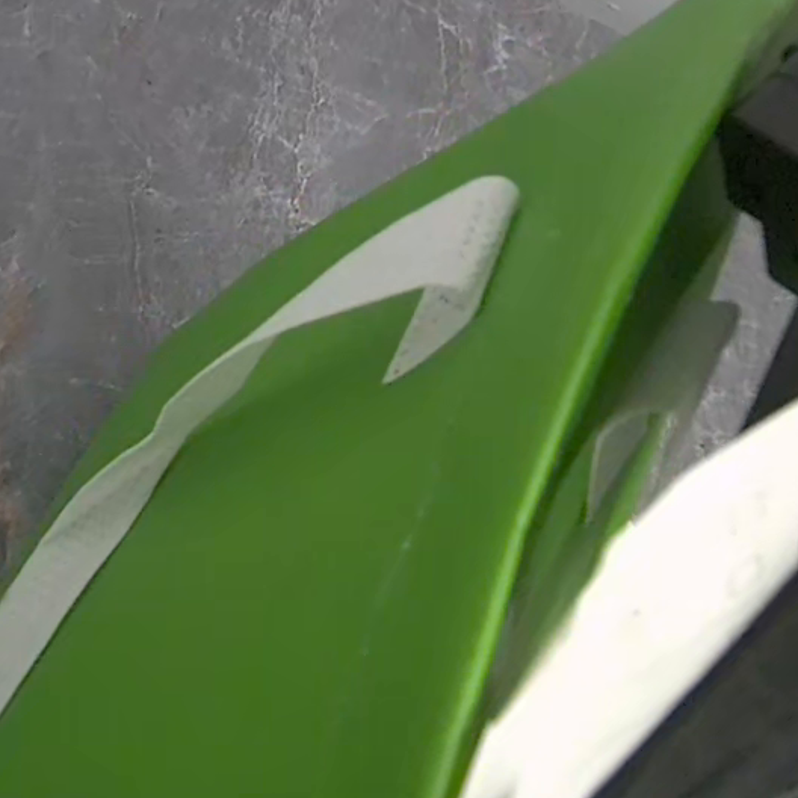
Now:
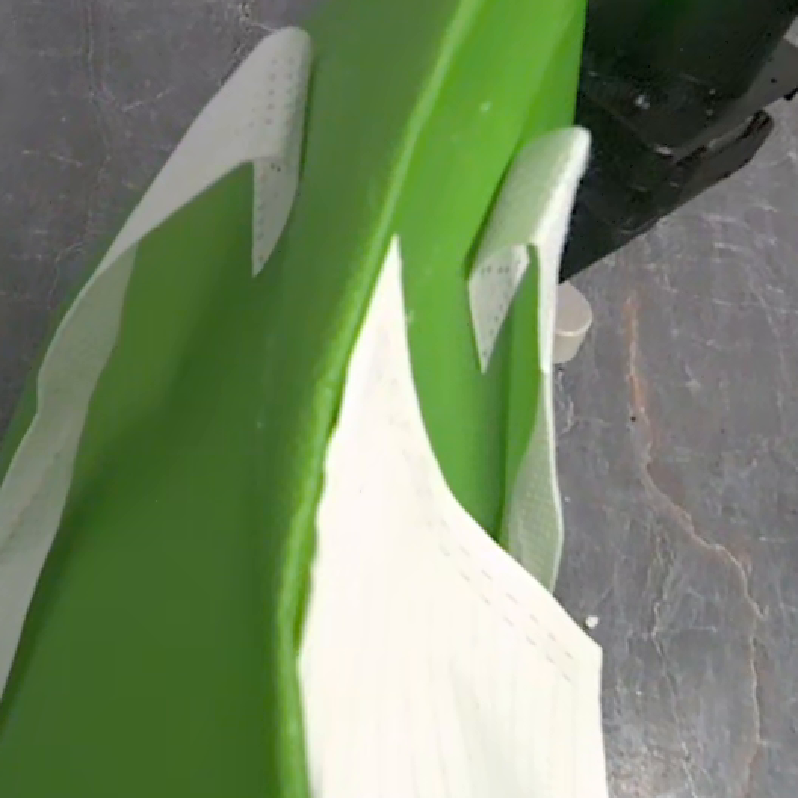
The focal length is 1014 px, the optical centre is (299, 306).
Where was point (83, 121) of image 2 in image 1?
[133, 341]
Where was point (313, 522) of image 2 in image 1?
moved
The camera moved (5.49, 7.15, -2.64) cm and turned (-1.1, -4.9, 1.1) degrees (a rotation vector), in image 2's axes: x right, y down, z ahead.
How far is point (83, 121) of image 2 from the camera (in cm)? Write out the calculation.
Match in image 1: (133, 341)
Lens distortion: small, but non-square pixels can throw off triangulation
Depth ≈ 38.8 cm
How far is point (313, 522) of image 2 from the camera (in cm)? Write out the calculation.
Match in image 1: it moved, so can't triangulate
Depth ≈ 9.3 cm
